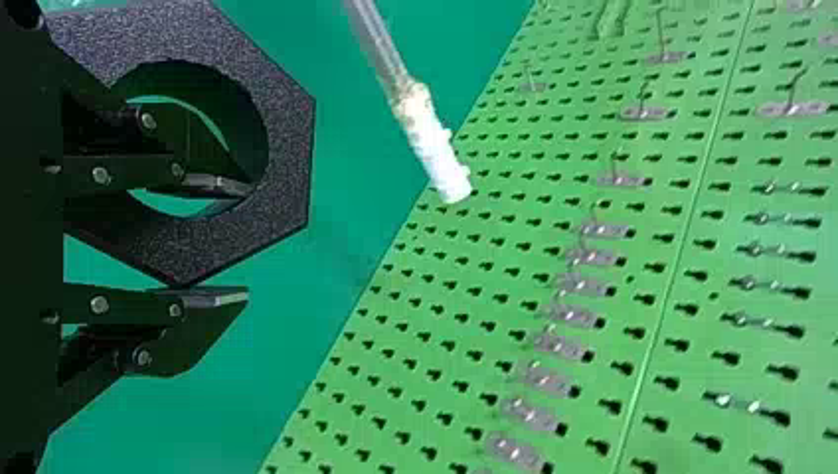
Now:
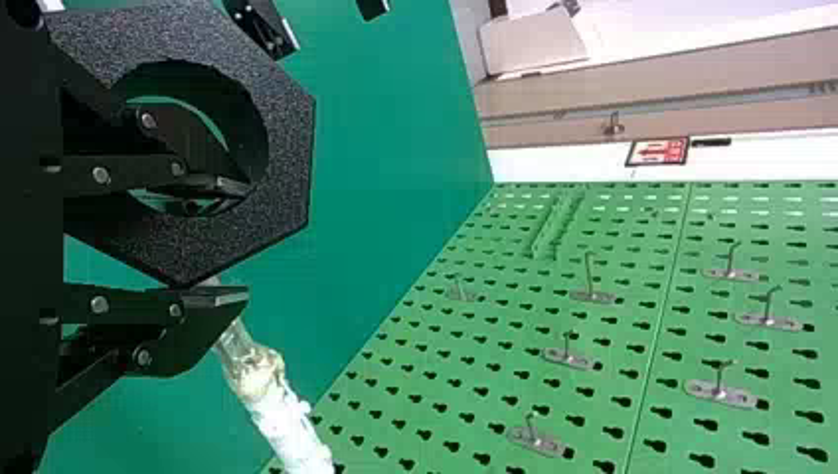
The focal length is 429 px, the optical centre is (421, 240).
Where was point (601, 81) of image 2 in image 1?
out of view
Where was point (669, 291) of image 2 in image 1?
[743, 35]
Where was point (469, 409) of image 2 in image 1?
[556, 170]
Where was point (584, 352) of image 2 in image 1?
[657, 105]
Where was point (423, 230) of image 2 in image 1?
[486, 33]
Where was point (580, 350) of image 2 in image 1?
[653, 105]
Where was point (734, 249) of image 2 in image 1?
out of view
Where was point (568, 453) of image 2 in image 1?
[648, 182]
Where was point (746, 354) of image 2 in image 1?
[823, 71]
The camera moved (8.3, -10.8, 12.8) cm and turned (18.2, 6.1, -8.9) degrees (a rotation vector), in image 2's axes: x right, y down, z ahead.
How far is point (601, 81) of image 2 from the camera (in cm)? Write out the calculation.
Same point in image 1: out of view, so can't triangulate
Estimated depth ≈ 194.6 cm
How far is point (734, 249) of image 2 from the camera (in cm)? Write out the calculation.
Same point in image 1: out of view, so can't triangulate
Estimated depth ≈ 74.3 cm
